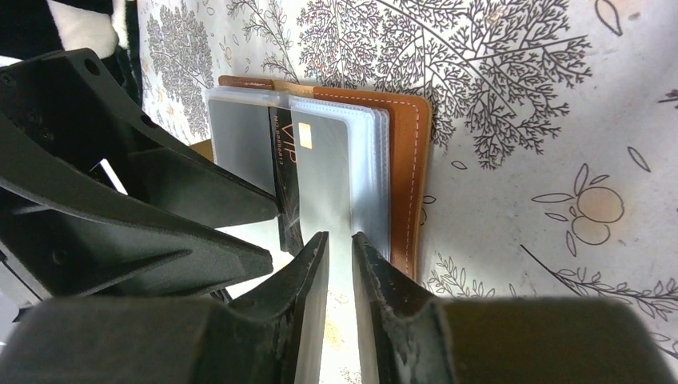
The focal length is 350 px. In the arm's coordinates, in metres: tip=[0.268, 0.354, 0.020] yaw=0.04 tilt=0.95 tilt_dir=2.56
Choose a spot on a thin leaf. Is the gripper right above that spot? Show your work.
Thin leaf: at (582, 176)
Going straight down, the gripper lands at: (368, 226)
Offset right in the picture ~ 0.077 m
Offset up in the picture ~ 0.044 m
Picture right, in the arm's axes = (cos(yaw), sin(yaw)) = (cos(0.04), sin(0.04)) = (0.999, 0.040)
Picture up, in the arm's axes = (-sin(yaw), cos(yaw)) = (-0.040, 0.999)
Move = offset right * picture right + offset up * picture up = 0.077 * (0.999, 0.040) + 0.044 * (-0.040, 0.999) = (0.075, 0.047) m
New position = tip + move = (0.268, 0.354) + (0.075, 0.047) = (0.343, 0.401) m
Length of the move = sqrt(0.075**2 + 0.047**2) = 0.089 m
Lined up (within 0.02 m)? 0.089 >= 0.02, so no
